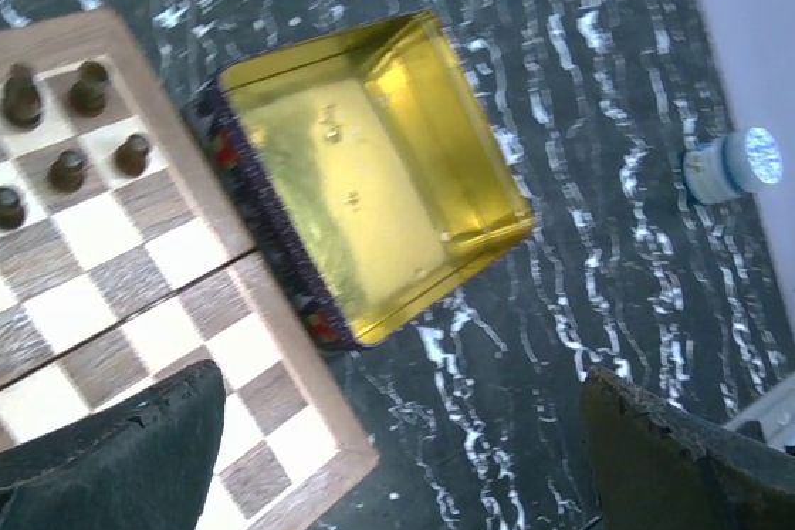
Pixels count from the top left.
What direction, left or right, puts the gripper in line with the small dark pawn at column 4, row 206?
[1] right
[2] left
2

remaining gripper advance to the small dark pawn at column 4, row 206?
[1] 11.1 centimetres
[2] 5.1 centimetres
[3] 2.3 centimetres
1

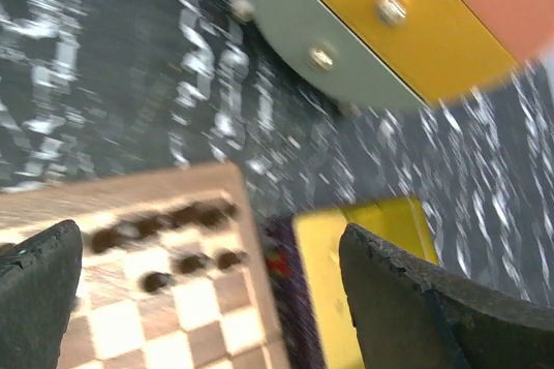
What direction, left or right, puts the gripper in line with the board at column 174, row 356?
[1] left
[2] right
1

remaining gripper advance to the board at column 174, row 356?
2.0 centimetres

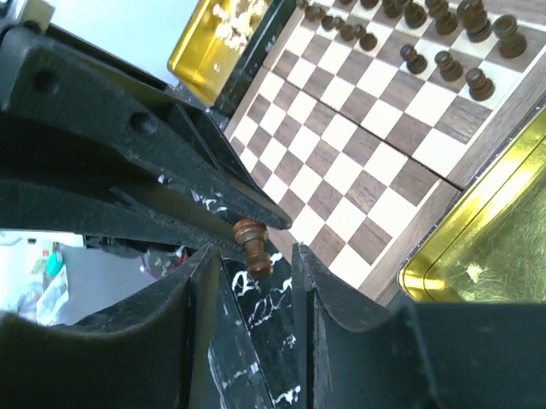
What direction, left or right, puts the gripper in line with the gold tin at column 531, row 240?
[1] right
[2] left
1

remaining gripper advance to the board at column 358, row 134?
[1] 64.1 centimetres
[2] 34.4 centimetres
[3] 18.4 centimetres
[4] 9.9 centimetres
3

